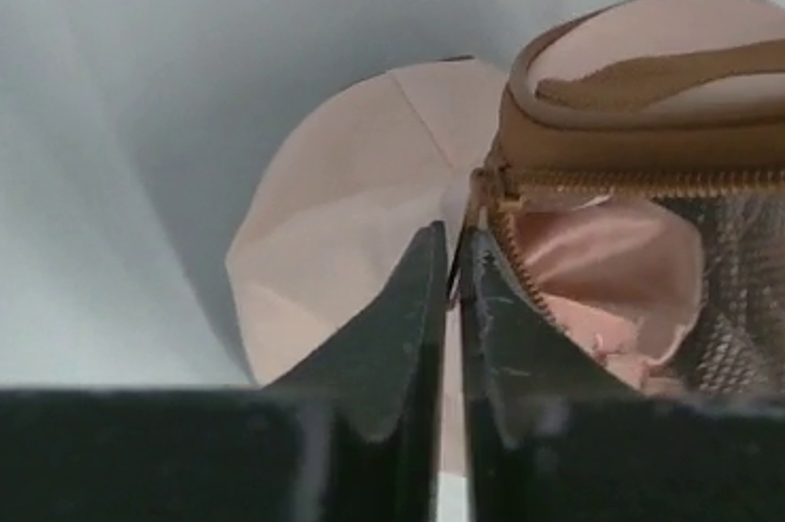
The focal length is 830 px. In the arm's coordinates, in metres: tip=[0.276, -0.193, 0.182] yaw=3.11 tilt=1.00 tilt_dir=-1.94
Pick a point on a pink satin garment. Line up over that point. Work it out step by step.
Pink satin garment: at (616, 264)
Spot straight below the gripper: (240, 218)
Gap right in the image ≈ 0.031 m
Gap up in the image ≈ -0.003 m
Image right, in the arm's axes = (cos(yaw), sin(yaw)) = (cos(3.11), sin(3.11)) = (-1.000, 0.032)
Image up, in the arm's axes = (-sin(yaw), cos(yaw)) = (-0.032, -1.000)
Move = gap right × image right + gap up × image up = 0.031 × (-1.000, 0.032) + (-0.003) × (-0.032, -1.000) = (-0.031, 0.004) m
Target = tip + move = (0.276, -0.193) + (-0.031, 0.004) = (0.245, -0.189) m
Distance to move = √((-0.031)² + 0.004²) = 0.031 m
Lined up to begin with (within 0.02 m)? 0.031 ≥ 0.02, so no
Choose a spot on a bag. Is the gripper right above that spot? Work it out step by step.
Bag: at (701, 136)
Spot straight below the gripper: (240, 218)
Gap right in the image ≈ 0.035 m
Gap up in the image ≈ 0.020 m
Image right, in the arm's axes = (cos(yaw), sin(yaw)) = (cos(3.11), sin(3.11)) = (-1.000, 0.032)
Image up, in the arm's axes = (-sin(yaw), cos(yaw)) = (-0.032, -1.000)
Move = gap right × image right + gap up × image up = 0.035 × (-1.000, 0.032) + 0.020 × (-0.032, -1.000) = (-0.036, -0.019) m
Target = tip + move = (0.276, -0.193) + (-0.036, -0.019) = (0.240, -0.212) m
Distance to move = √((-0.036)² + (-0.019)²) = 0.041 m
Lined up (within 0.02 m)? 0.041 ≥ 0.02, so no
